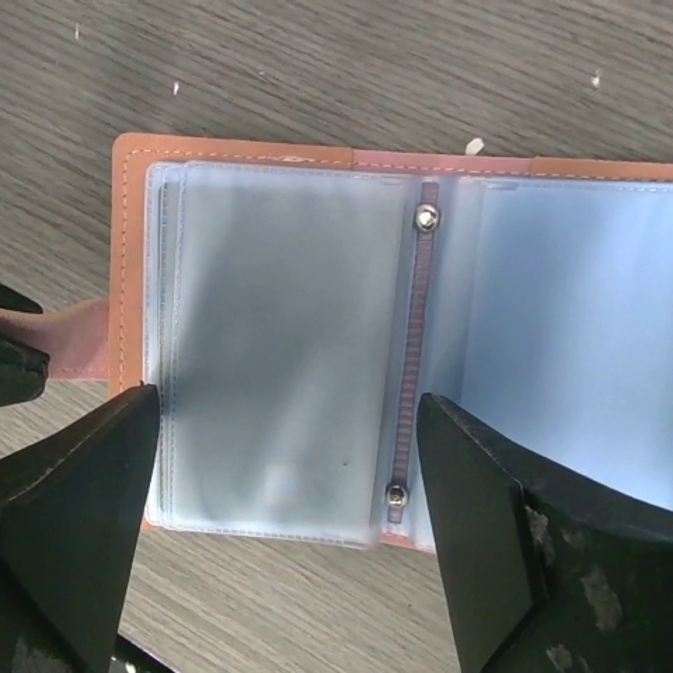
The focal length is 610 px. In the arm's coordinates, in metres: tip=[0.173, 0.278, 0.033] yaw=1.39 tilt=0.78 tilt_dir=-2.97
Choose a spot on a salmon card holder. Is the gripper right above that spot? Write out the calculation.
Salmon card holder: pixel (572, 293)
Where the gripper would land: (284, 404)
Gap right in the image ≈ 0.065 m
Gap up in the image ≈ 0.028 m
Image right, in the arm's axes = (cos(yaw), sin(yaw)) = (cos(1.39), sin(1.39)) = (0.180, 0.984)
Image up, in the arm's axes = (-sin(yaw), cos(yaw)) = (-0.984, 0.180)
Move = gap right × image right + gap up × image up = 0.065 × (0.180, 0.984) + 0.028 × (-0.984, 0.180) = (-0.016, 0.069) m
New position = tip + move = (0.173, 0.278) + (-0.016, 0.069) = (0.157, 0.347) m
Distance to move = √((-0.016)² + 0.069²) = 0.071 m
Lined up (within 0.02 m)? 0.071 ≥ 0.02, so no
